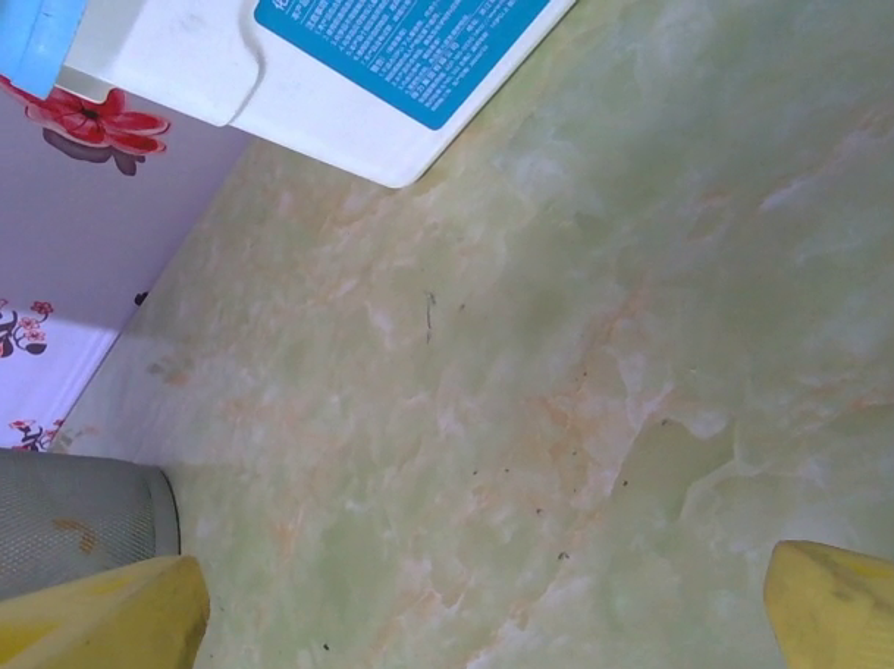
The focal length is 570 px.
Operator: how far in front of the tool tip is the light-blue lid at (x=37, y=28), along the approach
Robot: 13.9 cm
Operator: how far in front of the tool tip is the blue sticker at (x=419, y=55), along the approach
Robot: 21.1 cm
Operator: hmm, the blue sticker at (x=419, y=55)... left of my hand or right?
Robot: Left
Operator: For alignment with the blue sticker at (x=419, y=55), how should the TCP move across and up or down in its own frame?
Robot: 2.6 cm left / 8.6 cm up
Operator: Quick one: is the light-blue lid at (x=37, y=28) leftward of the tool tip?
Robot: Yes
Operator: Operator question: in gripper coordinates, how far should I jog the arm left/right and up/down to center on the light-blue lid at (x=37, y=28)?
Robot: 14.1 cm left / 9.0 cm up
